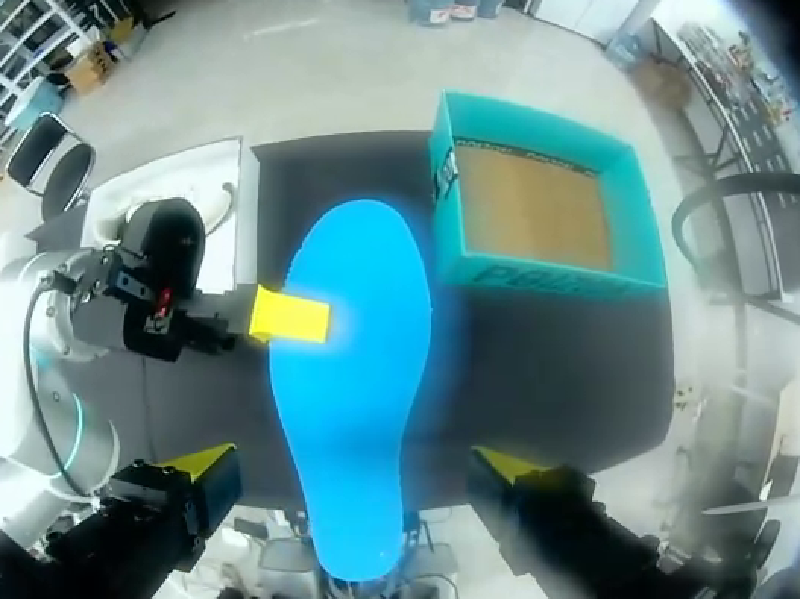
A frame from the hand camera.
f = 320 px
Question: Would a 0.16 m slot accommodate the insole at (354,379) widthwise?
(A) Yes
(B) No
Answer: A

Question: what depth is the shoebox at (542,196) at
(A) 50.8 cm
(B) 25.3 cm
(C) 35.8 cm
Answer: A

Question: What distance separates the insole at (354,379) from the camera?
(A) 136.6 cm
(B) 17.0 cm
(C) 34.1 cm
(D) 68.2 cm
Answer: B

